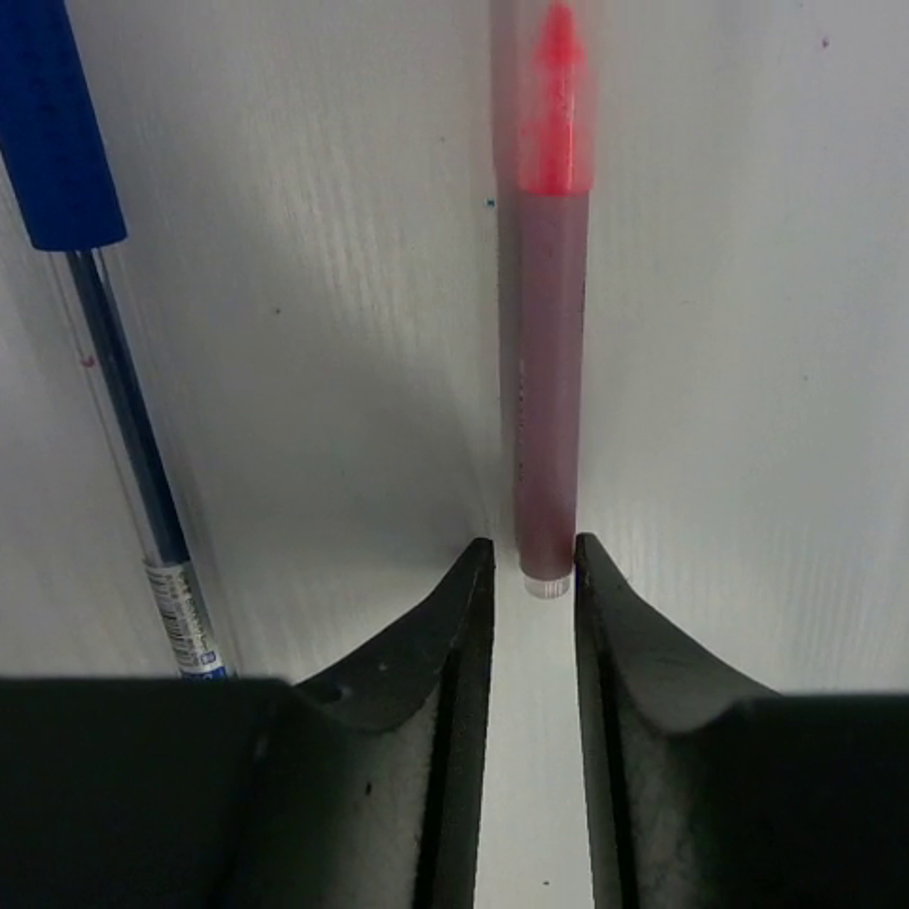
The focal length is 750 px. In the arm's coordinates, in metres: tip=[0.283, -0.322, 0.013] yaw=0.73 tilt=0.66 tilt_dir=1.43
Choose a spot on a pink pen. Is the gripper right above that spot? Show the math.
Pink pen: at (557, 86)
Going straight down, the gripper lands at: (529, 550)
Error right in the image: about 0.005 m
Error up in the image: about 0.083 m
Image right, in the arm's axes = (cos(yaw), sin(yaw)) = (cos(0.73), sin(0.73)) = (0.745, 0.667)
Image up, in the arm's axes = (-sin(yaw), cos(yaw)) = (-0.667, 0.745)
Move = error right * image right + error up * image up = 0.005 * (0.745, 0.667) + 0.083 * (-0.667, 0.745) = (-0.052, 0.065) m
Goal = tip + move = (0.283, -0.322) + (-0.052, 0.065) = (0.231, -0.257) m
Length of the move = sqrt((-0.052)^2 + 0.065^2) = 0.083 m
Lined up (within 0.02 m)? 0.083 >= 0.02, so no
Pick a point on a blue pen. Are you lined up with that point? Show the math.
Blue pen: at (6, 52)
Going straight down, the gripper lands at: (529, 550)
Error right in the image: about -0.064 m
Error up in the image: about 0.087 m
Image right, in the arm's axes = (cos(yaw), sin(yaw)) = (cos(0.73), sin(0.73)) = (0.745, 0.667)
Image up, in the arm's axes = (-sin(yaw), cos(yaw)) = (-0.667, 0.745)
Move = error right * image right + error up * image up = -0.064 * (0.745, 0.667) + 0.087 * (-0.667, 0.745) = (-0.106, 0.022) m
Goal = tip + move = (0.283, -0.322) + (-0.106, 0.022) = (0.177, -0.300) m
Length of the move = sqrt((-0.106)^2 + 0.022^2) = 0.108 m
Lined up (within 0.02 m)? 0.108 >= 0.02, so no
